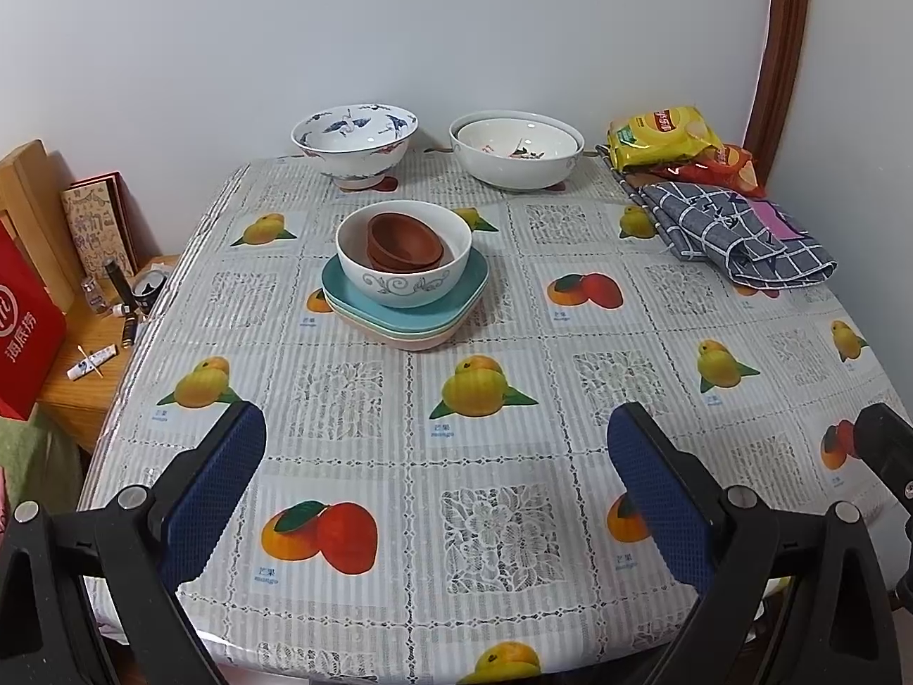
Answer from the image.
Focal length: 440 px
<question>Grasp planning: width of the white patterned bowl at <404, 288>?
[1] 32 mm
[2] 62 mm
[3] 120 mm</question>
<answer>3</answer>
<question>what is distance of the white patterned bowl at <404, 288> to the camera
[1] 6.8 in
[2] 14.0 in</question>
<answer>2</answer>
